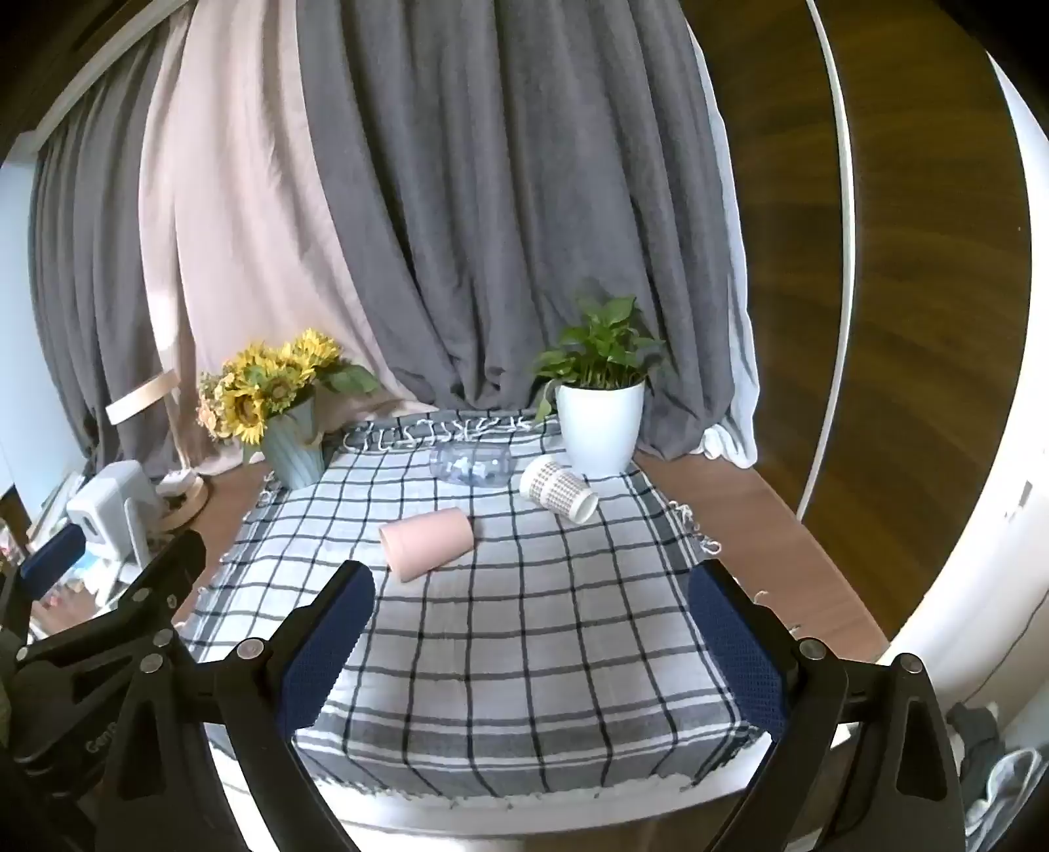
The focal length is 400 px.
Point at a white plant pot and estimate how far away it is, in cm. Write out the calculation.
Location: (598, 421)
Edge pixels: (562, 433), (639, 428)
Size in the image = sqrt((639 - 562)^2 + (433 - 428)^2) = 77 px
Real size ≈ 11.8 cm
Distance from the camera = focal length * real size / size in the image = 400 * 11.8 / 77 = 61.3 cm
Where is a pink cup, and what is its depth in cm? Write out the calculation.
Location: (420, 542)
Edge pixels: (419, 515), (436, 567)
Size in the image = sqrt((436 - 419)^2 + (567 - 515)^2) = 55 px
Real size ≈ 6.5 cm
Distance from the camera = focal length * real size / size in the image = 400 * 6.5 / 55 = 47.3 cm
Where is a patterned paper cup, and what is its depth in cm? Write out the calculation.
Location: (548, 484)
Edge pixels: (526, 467), (589, 517)
Size in the image = sqrt((589 - 526)^2 + (517 - 467)^2) = 80 px
Real size ≈ 11.2 cm
Distance from the camera = focal length * real size / size in the image = 400 * 11.2 / 80 = 56.0 cm
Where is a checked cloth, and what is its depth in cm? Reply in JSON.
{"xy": [551, 660], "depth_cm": 35.5}
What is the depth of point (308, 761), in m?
0.283
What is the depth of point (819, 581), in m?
0.387
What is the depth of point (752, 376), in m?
0.579
